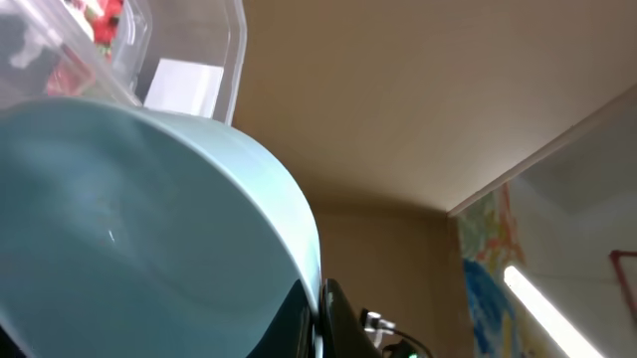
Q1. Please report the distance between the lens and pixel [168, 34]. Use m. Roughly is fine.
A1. 0.31

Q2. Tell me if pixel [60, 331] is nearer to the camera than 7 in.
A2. Yep.

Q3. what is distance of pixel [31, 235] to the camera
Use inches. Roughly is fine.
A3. 4

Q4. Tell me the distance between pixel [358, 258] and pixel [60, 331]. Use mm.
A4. 1211

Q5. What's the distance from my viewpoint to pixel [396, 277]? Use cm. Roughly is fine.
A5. 126

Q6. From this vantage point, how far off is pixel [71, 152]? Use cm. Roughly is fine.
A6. 11

